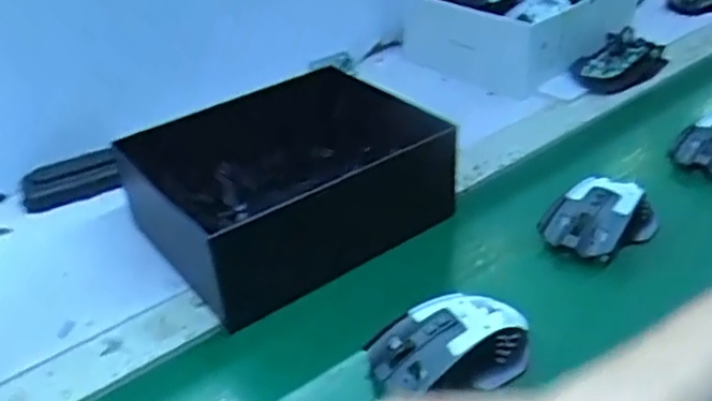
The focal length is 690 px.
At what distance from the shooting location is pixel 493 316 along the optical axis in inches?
18.21

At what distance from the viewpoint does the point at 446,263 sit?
55.6 cm

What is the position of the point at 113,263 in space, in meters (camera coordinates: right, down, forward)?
(-0.201, 0.052, 0.574)

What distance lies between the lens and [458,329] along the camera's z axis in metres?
0.445

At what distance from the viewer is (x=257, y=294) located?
51.4cm

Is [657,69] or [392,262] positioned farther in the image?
[657,69]

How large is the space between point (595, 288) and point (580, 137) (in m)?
0.223

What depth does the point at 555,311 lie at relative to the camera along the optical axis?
1.812 ft

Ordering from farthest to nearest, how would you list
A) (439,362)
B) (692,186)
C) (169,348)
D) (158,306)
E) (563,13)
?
(563,13) → (692,186) → (158,306) → (169,348) → (439,362)

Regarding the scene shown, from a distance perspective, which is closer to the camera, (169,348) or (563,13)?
(169,348)

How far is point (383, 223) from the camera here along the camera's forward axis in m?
0.558

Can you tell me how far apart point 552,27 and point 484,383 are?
0.455 m

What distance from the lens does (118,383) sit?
0.460m

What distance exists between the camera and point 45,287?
1.827 feet

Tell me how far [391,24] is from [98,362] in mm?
565

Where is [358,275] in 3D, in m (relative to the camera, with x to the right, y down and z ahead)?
(0.002, 0.058, 0.539)

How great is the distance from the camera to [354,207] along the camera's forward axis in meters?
0.532

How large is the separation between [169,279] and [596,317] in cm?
34.5

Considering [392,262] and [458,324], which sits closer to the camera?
[458,324]

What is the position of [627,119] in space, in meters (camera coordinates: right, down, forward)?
(0.296, -0.088, 0.755)

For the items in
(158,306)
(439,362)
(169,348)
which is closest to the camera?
(439,362)

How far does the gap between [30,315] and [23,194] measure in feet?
0.576

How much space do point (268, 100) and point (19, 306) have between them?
0.266 meters
